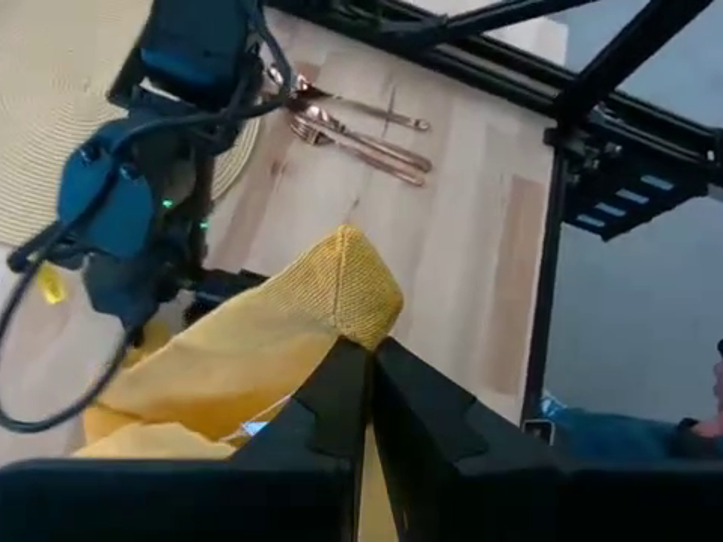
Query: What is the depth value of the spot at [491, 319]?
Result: 0.55 m
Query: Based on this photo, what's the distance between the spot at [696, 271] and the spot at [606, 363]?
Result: 0.52 m
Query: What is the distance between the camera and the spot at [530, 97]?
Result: 0.66 m
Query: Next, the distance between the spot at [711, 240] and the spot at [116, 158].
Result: 2.02 m
